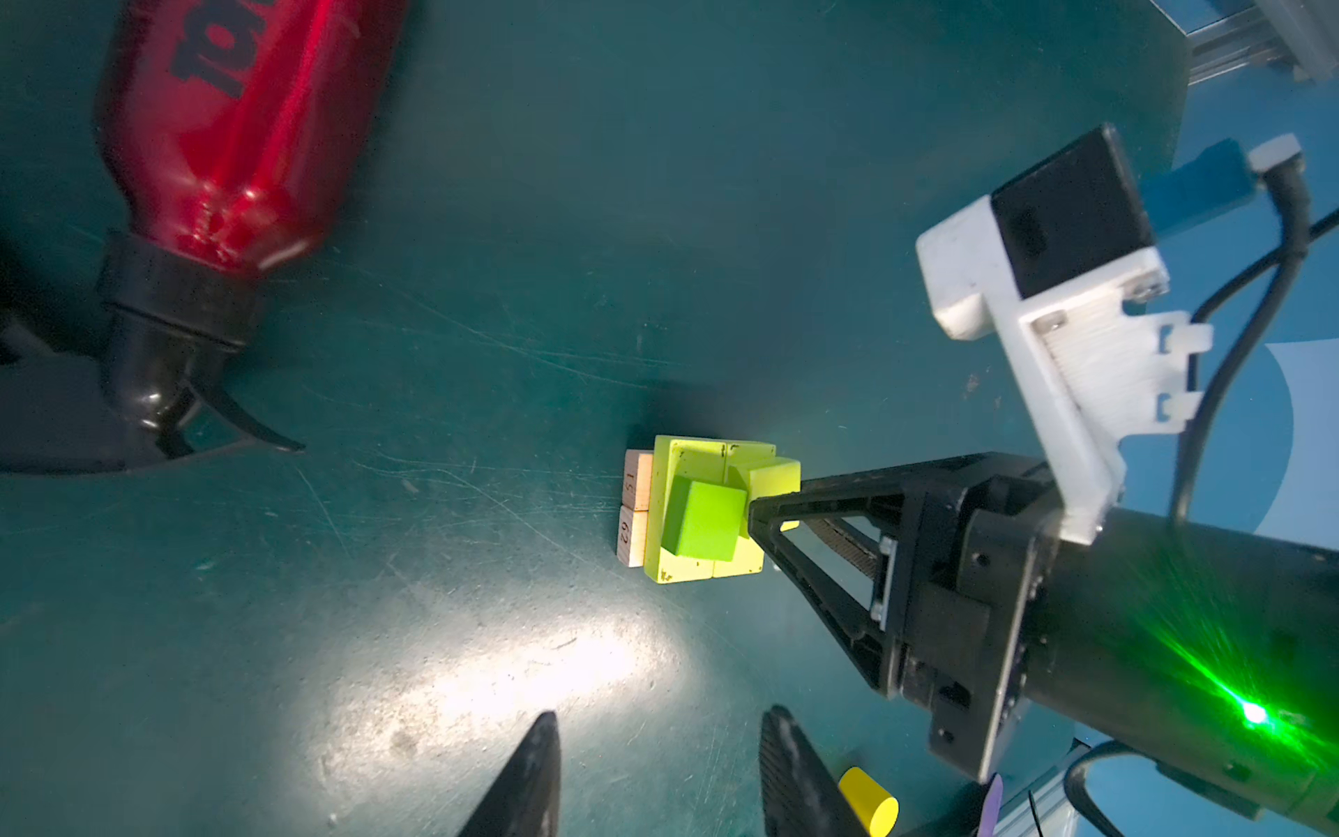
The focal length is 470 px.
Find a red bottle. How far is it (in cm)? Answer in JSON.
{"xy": [239, 85], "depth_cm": 10.9}
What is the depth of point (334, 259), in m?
0.158
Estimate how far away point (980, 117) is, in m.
0.309
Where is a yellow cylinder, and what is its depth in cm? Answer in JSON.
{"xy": [872, 800], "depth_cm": 32.9}
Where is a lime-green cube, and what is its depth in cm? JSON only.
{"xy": [704, 510], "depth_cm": 19.6}
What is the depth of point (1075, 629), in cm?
12.3
